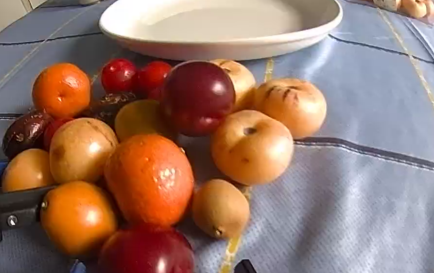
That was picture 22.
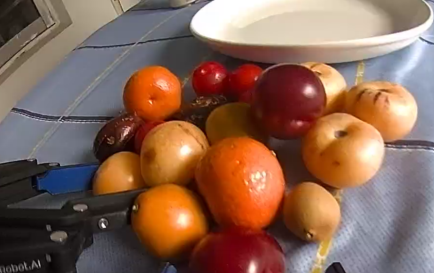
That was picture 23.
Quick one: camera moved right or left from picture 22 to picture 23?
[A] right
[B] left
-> [B] left
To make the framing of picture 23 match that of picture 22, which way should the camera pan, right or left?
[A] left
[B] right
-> [B] right
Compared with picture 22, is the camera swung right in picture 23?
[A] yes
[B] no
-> [B] no
